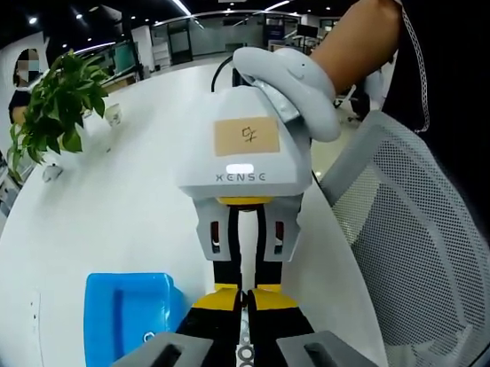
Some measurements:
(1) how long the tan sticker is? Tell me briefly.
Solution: I make the tan sticker about 24mm.
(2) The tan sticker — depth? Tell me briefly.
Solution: 68mm from the camera.
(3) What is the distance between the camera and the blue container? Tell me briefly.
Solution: Roughly 182mm.
